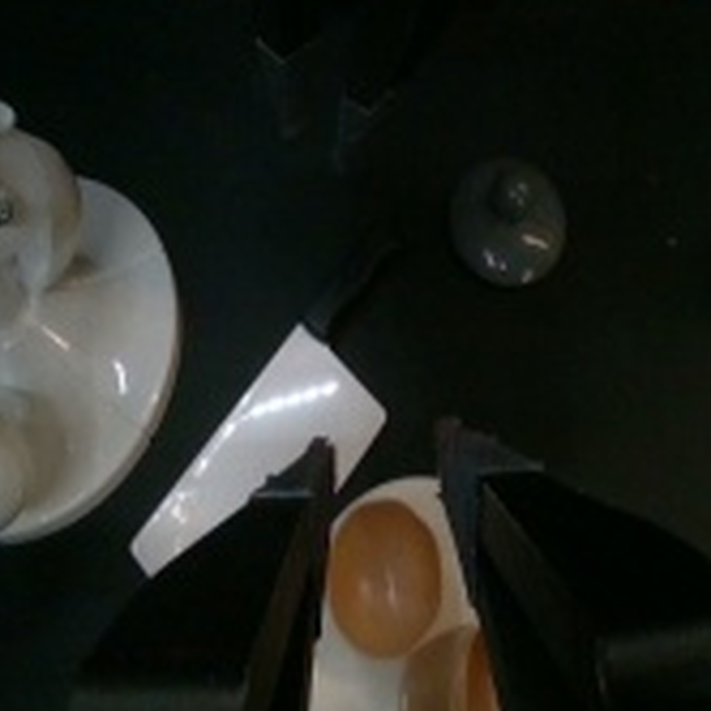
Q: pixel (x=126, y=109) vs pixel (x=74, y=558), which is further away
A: pixel (x=126, y=109)
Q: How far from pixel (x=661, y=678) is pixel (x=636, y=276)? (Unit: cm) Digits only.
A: 26.5
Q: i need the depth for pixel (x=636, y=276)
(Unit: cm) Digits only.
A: 31.0
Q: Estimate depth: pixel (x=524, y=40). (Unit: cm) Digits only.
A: 36.3
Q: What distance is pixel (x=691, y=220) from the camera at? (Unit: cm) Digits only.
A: 32.0
